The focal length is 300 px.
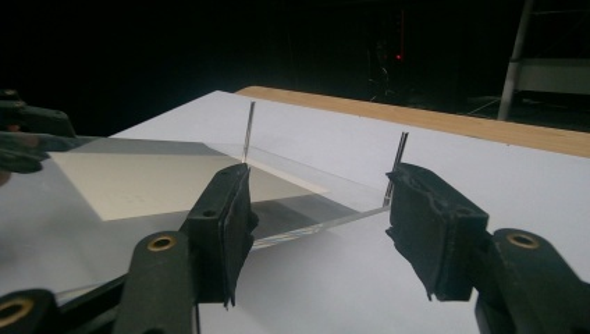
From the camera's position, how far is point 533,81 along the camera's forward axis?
1.380m

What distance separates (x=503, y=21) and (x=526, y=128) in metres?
1.418

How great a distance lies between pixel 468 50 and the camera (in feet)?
5.235

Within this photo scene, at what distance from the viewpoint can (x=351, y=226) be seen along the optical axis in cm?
27.9

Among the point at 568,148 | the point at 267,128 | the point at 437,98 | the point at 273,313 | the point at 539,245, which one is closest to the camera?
the point at 539,245

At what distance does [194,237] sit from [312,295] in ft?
0.588

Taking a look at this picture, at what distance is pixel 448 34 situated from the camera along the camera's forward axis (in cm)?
155.9

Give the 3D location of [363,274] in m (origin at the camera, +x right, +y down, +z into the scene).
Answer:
(0.054, 0.083, 0.233)

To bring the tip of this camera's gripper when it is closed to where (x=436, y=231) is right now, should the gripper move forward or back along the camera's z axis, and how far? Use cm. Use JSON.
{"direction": "back", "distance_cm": 4.0}

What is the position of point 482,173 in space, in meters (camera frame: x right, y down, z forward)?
(0.196, 0.007, 0.314)

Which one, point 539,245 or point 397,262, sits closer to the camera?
point 539,245

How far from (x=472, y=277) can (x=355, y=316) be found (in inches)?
6.22

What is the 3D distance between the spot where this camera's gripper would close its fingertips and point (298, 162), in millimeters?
274

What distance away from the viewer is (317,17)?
4.967ft

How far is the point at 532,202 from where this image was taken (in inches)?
10.57

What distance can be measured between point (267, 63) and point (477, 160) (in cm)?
125.2

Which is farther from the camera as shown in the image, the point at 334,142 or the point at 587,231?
the point at 334,142

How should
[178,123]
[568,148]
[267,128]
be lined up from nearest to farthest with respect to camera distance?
[568,148] < [267,128] < [178,123]

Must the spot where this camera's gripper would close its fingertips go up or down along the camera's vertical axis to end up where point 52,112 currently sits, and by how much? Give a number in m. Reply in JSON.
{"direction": "up", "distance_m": 0.054}

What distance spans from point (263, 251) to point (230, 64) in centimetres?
117.4

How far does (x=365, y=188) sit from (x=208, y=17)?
112.9 cm

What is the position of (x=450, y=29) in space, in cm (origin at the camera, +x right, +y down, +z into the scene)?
(80.0, -70.3, 154.3)

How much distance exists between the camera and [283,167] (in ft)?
1.218

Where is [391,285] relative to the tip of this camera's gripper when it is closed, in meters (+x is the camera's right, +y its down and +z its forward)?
(0.063, 0.081, 0.109)

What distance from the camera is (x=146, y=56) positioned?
3.364 ft

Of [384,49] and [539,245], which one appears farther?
[384,49]

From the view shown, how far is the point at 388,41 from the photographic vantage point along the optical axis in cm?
183.1
